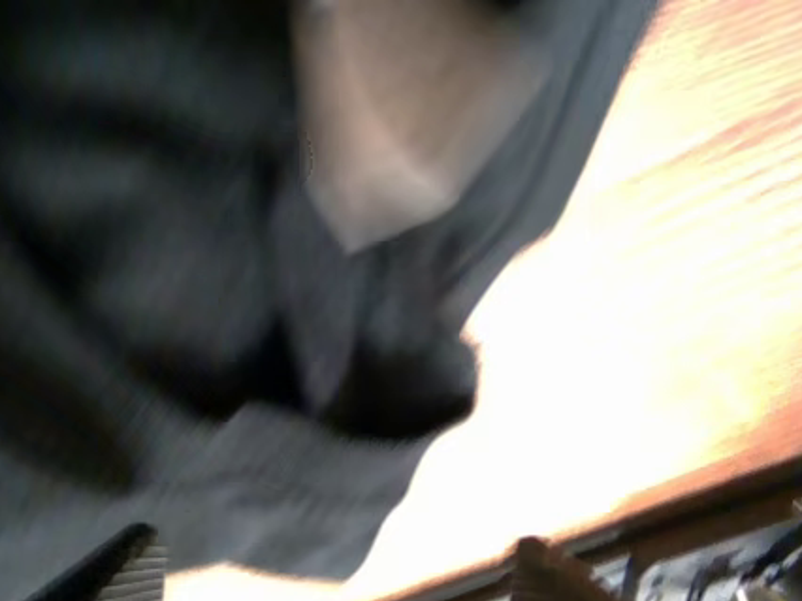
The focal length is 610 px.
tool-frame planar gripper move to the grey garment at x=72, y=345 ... left by 7.0 centimetres and up by 0.1 centimetres
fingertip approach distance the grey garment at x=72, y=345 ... 7.3 centimetres
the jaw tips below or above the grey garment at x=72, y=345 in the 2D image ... below
